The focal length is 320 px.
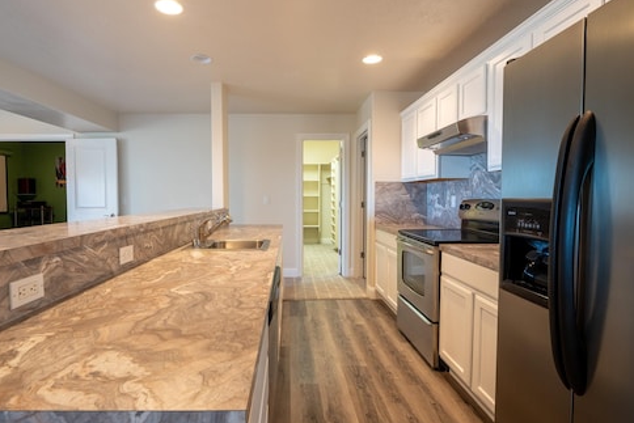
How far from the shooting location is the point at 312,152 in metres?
7.89

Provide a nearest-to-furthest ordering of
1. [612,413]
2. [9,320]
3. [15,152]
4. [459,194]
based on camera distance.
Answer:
[9,320] < [612,413] < [459,194] < [15,152]

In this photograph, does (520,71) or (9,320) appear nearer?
(9,320)

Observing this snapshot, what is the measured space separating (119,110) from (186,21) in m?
3.00

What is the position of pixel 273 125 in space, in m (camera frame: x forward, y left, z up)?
(4.67, 0.67, 1.27)

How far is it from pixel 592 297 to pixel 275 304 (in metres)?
1.37

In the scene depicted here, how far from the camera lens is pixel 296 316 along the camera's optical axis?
322 cm

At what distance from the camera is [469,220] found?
8.91 ft

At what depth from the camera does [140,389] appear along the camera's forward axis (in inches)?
20.3

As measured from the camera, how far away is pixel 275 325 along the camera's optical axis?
5.94 ft

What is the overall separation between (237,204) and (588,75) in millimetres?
4193

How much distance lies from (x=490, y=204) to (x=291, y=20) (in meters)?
1.94

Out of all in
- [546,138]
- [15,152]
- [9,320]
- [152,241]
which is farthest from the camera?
[15,152]

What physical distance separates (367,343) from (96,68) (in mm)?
3495

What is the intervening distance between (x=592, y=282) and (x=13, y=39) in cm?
371

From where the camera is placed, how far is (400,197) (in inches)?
146

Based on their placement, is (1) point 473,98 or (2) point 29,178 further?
(2) point 29,178

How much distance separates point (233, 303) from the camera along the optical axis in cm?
95

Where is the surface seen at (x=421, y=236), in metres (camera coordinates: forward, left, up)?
(2.42, -0.75, -0.18)

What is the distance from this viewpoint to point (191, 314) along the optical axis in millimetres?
847

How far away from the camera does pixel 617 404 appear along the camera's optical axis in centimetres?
90

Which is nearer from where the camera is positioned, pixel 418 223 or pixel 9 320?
pixel 9 320

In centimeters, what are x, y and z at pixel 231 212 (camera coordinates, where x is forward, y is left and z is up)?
(469, 130, -2)
